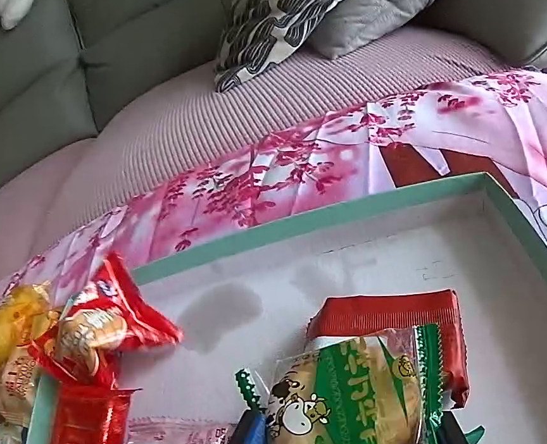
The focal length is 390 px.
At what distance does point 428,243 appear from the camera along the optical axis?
0.689 feet

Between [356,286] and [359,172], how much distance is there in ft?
0.384

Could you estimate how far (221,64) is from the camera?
0.572 metres

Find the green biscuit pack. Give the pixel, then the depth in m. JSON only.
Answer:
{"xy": [349, 422], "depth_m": 0.097}

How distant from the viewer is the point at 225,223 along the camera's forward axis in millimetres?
299

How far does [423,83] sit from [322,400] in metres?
0.413

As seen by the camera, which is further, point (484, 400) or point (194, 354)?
point (194, 354)

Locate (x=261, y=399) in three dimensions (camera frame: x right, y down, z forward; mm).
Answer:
(-5, 55, 114)

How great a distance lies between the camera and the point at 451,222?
214mm

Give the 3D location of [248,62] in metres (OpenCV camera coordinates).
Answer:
(-0.043, -0.233, 0.532)

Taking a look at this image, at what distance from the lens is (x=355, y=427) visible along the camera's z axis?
0.095 meters

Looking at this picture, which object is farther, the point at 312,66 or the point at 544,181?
the point at 312,66

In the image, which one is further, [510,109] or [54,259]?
[54,259]

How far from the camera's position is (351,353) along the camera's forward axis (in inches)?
4.48

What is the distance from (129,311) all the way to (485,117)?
322 mm

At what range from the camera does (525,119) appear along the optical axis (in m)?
0.290

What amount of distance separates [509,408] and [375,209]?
13.1 cm

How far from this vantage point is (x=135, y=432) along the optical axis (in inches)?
5.87
